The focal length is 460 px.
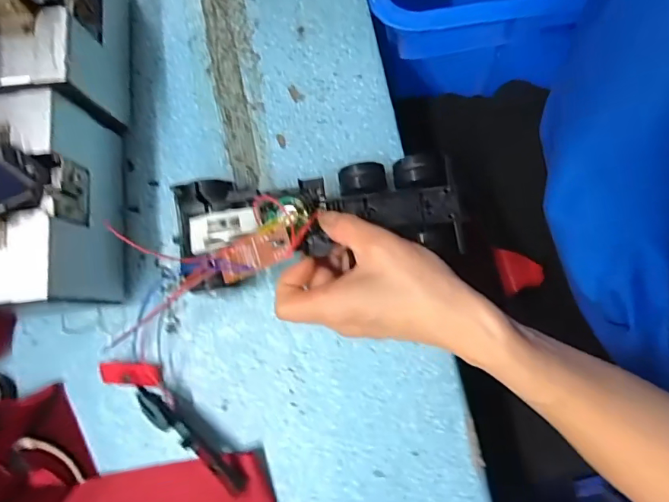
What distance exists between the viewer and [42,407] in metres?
0.330

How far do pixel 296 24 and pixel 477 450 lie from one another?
33.8 centimetres

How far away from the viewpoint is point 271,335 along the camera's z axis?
1.084 feet

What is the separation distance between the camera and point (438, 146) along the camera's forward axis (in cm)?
46.8

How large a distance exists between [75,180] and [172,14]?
168mm

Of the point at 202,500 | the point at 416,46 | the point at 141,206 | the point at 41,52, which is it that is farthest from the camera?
the point at 416,46

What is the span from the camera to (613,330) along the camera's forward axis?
0.340m

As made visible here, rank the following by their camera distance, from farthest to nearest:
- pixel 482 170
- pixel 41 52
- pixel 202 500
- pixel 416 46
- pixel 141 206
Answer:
pixel 482 170
pixel 416 46
pixel 141 206
pixel 202 500
pixel 41 52

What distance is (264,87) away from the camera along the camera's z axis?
1.165ft

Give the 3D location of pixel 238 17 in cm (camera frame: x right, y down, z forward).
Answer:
(-7.5, -18.5, 36.7)

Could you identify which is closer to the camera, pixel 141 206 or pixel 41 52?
pixel 41 52

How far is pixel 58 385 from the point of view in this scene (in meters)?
0.335

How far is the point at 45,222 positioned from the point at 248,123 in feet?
0.489

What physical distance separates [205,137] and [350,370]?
20.1 centimetres

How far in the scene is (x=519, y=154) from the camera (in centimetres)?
44.4

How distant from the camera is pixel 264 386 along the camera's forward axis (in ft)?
1.064

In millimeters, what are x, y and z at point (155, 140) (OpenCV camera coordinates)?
(-134, -84, 359)

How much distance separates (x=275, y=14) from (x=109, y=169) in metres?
0.173

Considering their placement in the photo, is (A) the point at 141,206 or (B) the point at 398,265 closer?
(B) the point at 398,265

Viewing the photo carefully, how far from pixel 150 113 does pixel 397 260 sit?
0.234 meters

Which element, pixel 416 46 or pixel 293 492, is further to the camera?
pixel 416 46

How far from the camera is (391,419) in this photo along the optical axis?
1.026ft

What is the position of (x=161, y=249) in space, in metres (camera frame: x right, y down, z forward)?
(-0.123, -0.001, 0.346)
